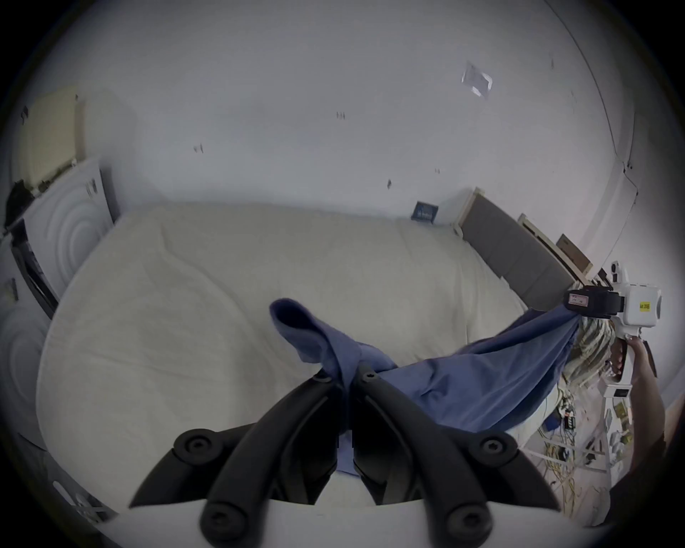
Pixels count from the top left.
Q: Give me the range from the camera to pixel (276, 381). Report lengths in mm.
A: about 361mm
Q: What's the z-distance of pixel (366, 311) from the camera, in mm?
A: about 553mm
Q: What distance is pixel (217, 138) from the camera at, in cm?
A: about 66.9cm
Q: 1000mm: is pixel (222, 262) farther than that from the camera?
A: no
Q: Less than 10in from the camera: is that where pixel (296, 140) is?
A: no
